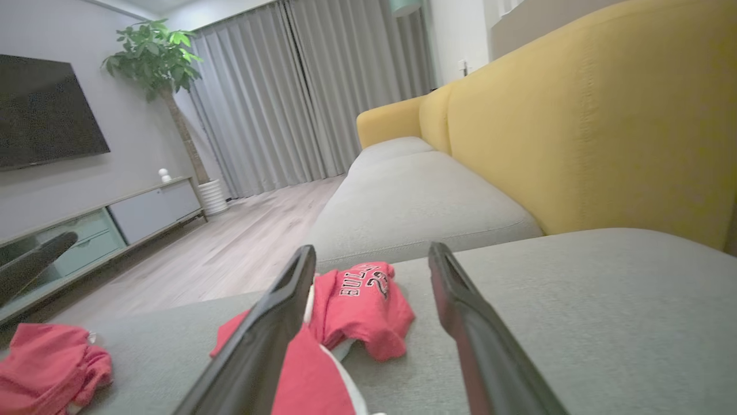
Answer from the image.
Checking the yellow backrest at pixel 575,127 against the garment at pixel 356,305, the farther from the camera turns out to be the yellow backrest.
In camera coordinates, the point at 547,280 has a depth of 310 mm.
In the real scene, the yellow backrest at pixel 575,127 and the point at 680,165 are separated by 180 mm, point to point.
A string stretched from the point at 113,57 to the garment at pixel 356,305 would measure 3545 mm.
